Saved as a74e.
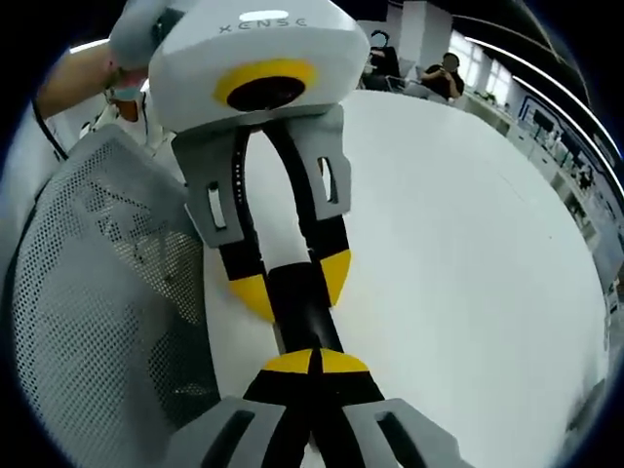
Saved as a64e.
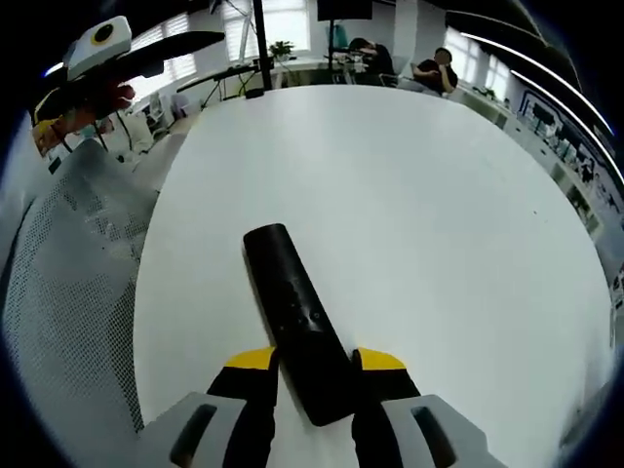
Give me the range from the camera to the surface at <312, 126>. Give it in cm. 31.2 centimeters
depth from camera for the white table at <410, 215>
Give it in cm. 19.4 centimeters
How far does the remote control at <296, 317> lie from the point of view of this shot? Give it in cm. 11.8 centimeters
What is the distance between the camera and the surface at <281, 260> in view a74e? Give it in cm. 18.0 centimeters
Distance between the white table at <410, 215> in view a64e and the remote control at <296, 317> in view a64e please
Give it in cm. 15.4 centimeters
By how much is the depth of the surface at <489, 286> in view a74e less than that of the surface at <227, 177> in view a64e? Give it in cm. 7.1 centimeters
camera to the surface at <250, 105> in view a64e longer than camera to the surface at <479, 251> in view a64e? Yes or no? yes
